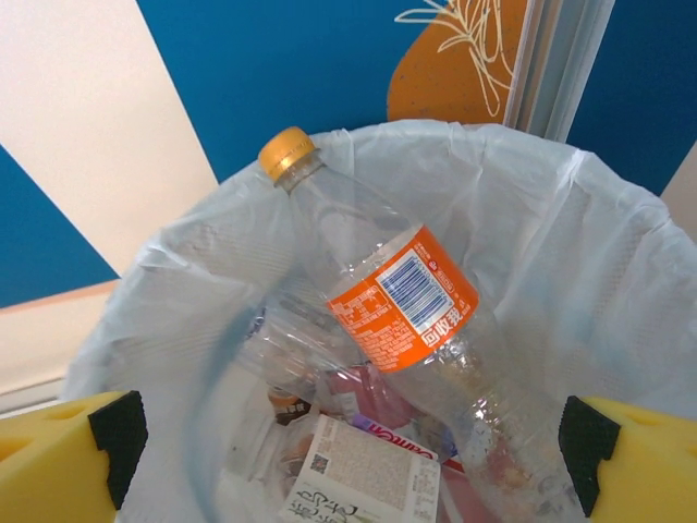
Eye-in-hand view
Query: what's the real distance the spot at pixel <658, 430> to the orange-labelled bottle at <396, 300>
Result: 13.2 cm.
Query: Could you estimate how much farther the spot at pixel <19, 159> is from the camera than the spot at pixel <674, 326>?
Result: 10.7 cm.
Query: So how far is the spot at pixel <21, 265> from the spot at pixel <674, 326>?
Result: 45.2 cm.
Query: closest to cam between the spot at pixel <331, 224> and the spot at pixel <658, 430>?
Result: The spot at pixel <658, 430>.
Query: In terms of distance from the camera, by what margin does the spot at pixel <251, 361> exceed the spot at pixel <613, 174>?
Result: 9.2 cm.
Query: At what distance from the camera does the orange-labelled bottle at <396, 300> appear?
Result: 20.1 cm.
